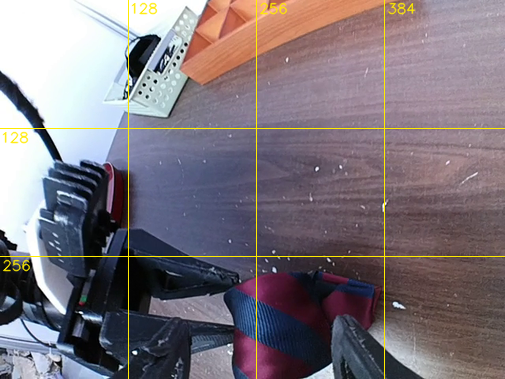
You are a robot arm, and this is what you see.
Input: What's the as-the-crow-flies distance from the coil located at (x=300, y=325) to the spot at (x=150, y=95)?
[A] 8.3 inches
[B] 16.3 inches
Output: B
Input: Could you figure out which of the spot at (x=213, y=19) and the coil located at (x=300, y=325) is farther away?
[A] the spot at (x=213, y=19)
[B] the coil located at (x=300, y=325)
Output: A
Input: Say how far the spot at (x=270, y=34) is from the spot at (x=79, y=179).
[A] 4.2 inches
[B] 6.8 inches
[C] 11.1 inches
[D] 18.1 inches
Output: C
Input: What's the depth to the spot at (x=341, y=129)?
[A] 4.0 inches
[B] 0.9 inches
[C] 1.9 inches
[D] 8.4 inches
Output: D
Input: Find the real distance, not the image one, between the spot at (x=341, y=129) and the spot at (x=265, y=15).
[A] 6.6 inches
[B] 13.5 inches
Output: A
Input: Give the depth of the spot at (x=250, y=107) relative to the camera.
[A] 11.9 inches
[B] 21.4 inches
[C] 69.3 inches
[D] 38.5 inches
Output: A
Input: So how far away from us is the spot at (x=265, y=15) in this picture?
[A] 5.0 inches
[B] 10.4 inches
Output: B
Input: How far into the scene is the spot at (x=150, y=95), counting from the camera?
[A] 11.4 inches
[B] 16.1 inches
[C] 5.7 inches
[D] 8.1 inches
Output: B
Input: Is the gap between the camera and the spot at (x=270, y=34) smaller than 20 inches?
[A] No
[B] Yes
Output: B
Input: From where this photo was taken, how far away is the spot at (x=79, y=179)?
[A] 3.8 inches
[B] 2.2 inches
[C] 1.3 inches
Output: A
